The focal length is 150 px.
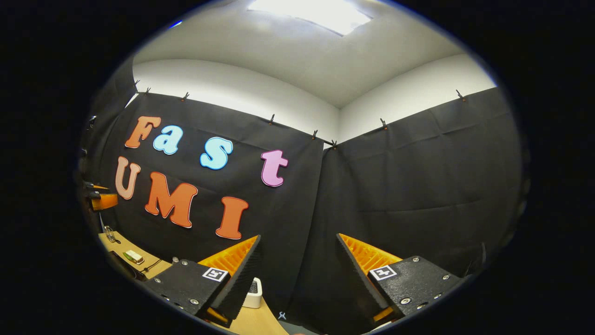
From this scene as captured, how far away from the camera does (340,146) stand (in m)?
1.041

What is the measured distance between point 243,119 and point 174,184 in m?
0.635

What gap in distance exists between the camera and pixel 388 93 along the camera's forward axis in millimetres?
1154

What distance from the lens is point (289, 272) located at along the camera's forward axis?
78.8 centimetres

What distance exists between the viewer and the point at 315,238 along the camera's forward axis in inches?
34.15

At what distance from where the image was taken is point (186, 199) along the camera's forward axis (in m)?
0.665

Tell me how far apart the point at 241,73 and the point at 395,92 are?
6.580 feet

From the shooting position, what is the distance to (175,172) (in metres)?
0.656

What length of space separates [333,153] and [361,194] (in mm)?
467

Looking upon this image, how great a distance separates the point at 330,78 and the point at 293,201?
1854 mm

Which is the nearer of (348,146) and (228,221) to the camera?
(228,221)

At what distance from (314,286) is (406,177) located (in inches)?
32.28

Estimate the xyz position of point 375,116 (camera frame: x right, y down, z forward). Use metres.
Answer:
(0.841, -0.767, 1.284)

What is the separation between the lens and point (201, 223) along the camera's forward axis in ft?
2.270

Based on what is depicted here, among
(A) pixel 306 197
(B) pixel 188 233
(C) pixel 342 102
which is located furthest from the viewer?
(C) pixel 342 102

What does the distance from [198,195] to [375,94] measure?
6.741 ft

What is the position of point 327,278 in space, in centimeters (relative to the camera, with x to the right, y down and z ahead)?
(17.9, 58.6, 65.2)

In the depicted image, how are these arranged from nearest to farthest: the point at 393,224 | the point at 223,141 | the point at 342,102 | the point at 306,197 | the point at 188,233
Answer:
the point at 393,224, the point at 188,233, the point at 223,141, the point at 306,197, the point at 342,102

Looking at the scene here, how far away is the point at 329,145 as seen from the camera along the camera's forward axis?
1.165 metres

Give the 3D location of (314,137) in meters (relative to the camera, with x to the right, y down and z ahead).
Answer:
(0.154, -0.371, 1.081)

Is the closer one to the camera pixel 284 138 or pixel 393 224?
pixel 393 224

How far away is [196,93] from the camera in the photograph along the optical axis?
51.62 inches
